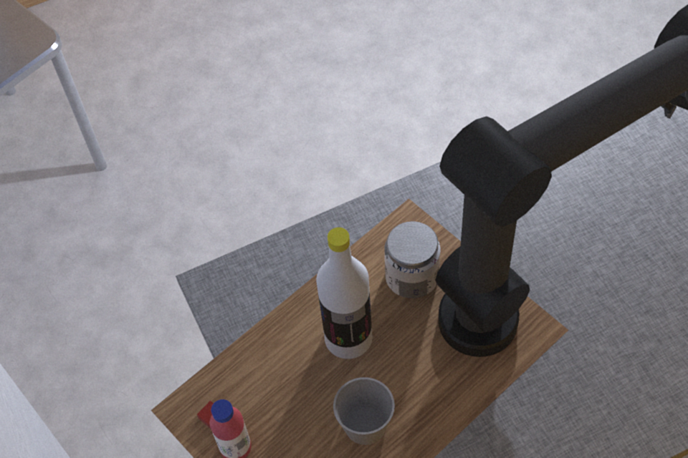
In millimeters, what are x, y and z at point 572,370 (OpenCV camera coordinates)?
(354, 219, 1641)

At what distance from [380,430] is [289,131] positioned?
1318 mm

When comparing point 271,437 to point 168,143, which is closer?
point 271,437

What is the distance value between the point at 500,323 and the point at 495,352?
7.2cm

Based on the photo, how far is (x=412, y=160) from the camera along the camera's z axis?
2647 millimetres

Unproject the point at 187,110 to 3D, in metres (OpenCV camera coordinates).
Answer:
(-0.410, -0.310, 2.771)

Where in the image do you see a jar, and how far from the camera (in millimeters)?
[411,260], 1639 millimeters

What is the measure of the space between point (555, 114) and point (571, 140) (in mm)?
39

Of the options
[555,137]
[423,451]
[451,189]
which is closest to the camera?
[555,137]

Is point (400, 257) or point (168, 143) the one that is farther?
point (168, 143)

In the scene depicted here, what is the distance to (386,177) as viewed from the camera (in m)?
2.62

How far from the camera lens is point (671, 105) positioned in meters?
1.74

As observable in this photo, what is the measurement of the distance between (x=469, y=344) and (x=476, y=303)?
4.47 inches

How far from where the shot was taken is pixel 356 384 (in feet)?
5.17

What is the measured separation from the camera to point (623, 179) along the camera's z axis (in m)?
1.83

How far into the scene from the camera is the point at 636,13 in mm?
2878

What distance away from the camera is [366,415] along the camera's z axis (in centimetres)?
161.2

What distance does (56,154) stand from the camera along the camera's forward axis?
2713 millimetres

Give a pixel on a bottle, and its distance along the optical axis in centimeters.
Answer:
(229,430), 149.8 centimeters
